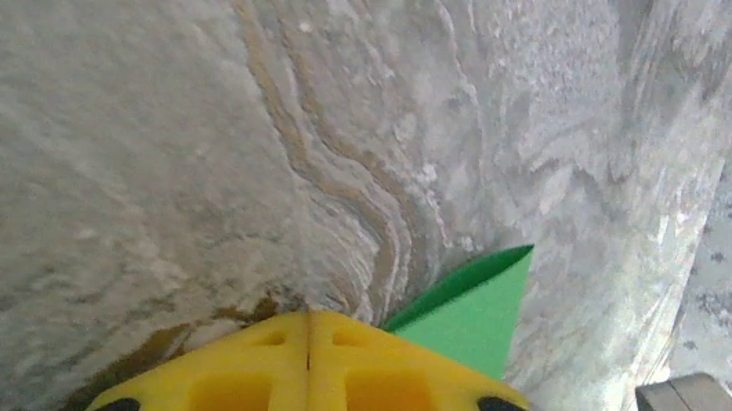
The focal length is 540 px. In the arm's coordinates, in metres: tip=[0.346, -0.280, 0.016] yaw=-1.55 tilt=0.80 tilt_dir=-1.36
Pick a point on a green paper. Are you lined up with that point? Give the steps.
Green paper: pixel (463, 317)
Where the gripper would land, going straight down: (297, 337)
Offset right in the image ≈ 0.053 m
Offset up in the image ≈ -0.021 m (measured parallel to the ground, though from here the point appears above the landing spot)
Image right, in the arm's axes = (cos(yaw), sin(yaw)) = (cos(-1.55), sin(-1.55)) = (0.021, -1.000)
Image up, in the arm's axes = (-sin(yaw), cos(yaw)) = (1.000, 0.021)
Move = offset right × image right + offset up × image up = 0.053 × (0.021, -1.000) + (-0.021) × (1.000, 0.021) = (-0.020, -0.053) m
Goal = tip + move = (0.346, -0.280) + (-0.020, -0.053) = (0.326, -0.333) m
Distance to move = √((-0.020)² + (-0.053)²) = 0.057 m
Lined up (within 0.02 m)? 0.057 ≥ 0.02, so no
